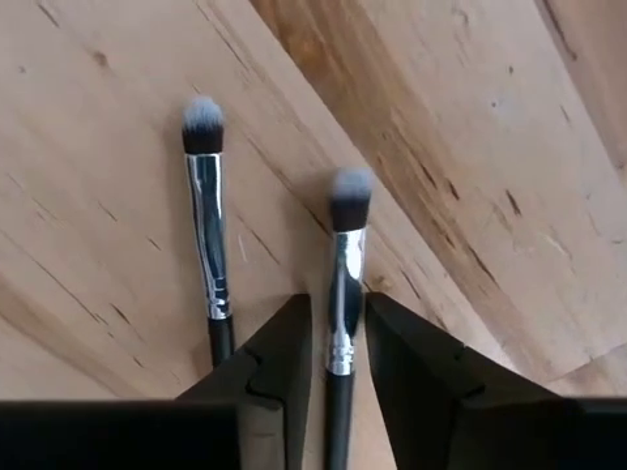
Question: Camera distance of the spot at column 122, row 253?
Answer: Approximately 8.9 centimeters.

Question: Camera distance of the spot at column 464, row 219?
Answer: Estimated at 9.1 centimeters.

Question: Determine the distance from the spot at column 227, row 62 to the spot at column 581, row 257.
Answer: Straight line: 8.7 centimeters.

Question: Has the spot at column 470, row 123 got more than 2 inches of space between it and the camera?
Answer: yes

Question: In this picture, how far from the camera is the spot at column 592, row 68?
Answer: Depth: 8.0 centimeters.

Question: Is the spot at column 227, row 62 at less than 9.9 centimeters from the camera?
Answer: yes

